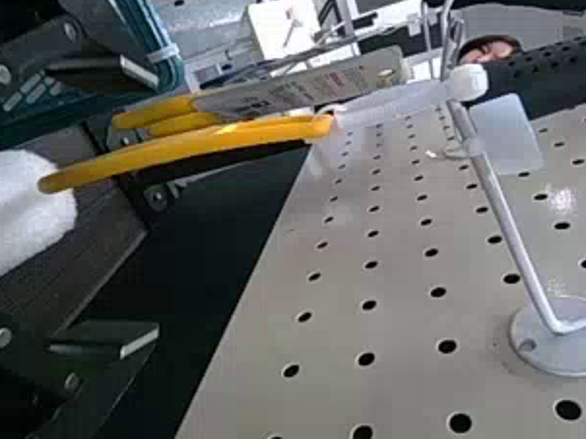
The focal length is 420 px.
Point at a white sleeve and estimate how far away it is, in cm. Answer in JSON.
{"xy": [22, 214], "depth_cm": 14.5}
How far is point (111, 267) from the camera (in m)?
0.484
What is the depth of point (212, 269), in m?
0.378
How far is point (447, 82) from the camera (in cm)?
10.1
